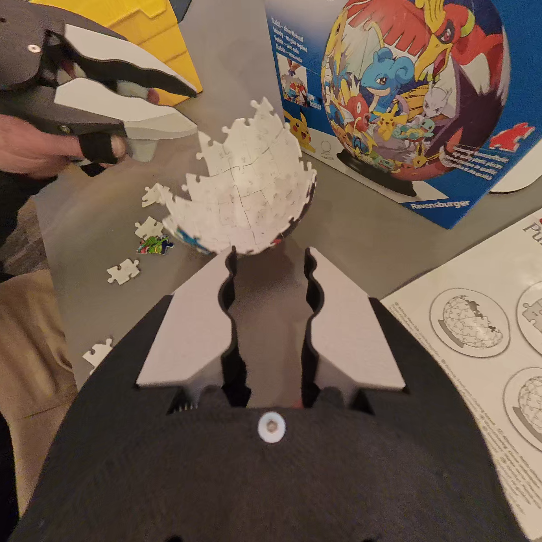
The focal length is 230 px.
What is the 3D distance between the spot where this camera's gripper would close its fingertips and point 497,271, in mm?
178

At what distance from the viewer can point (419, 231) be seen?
202 millimetres

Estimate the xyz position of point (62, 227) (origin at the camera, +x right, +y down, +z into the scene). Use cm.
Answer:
(-28.1, -5.9, 30.7)

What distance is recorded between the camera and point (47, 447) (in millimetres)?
215

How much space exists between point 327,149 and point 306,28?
0.302ft

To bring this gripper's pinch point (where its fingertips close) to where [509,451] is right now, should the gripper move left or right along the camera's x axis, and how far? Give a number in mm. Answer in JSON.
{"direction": "right", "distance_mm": 148}

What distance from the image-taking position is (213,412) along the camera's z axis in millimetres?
52

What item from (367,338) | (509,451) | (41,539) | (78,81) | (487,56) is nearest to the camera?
(41,539)

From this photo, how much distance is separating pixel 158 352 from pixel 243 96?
36.8cm

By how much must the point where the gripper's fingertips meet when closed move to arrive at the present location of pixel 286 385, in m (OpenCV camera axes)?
(0.012, 0.107, 0.031)

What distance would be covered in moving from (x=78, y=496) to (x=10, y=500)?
279mm

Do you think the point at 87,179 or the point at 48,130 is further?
the point at 87,179

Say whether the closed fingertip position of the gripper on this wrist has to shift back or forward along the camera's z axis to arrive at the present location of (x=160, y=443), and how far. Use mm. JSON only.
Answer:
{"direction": "back", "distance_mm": 106}

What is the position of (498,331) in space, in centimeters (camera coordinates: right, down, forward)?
(16.4, 4.4, 16.4)

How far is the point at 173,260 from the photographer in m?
0.250

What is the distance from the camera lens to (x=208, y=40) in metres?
0.389

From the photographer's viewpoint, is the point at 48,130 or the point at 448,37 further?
the point at 48,130

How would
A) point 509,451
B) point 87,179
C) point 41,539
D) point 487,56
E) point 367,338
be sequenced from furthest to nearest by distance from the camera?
point 87,179 → point 509,451 → point 487,56 → point 367,338 → point 41,539

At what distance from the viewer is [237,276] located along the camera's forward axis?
227mm

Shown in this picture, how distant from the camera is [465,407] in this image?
57 mm

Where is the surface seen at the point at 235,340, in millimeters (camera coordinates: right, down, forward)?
(-12, 23, 75)

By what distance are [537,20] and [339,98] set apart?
107 mm

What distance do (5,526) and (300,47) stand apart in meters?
0.431

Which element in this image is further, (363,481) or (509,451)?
(509,451)

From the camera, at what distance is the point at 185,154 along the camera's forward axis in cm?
30.5

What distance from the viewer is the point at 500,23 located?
9.5 centimetres

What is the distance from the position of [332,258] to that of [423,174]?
0.308 ft
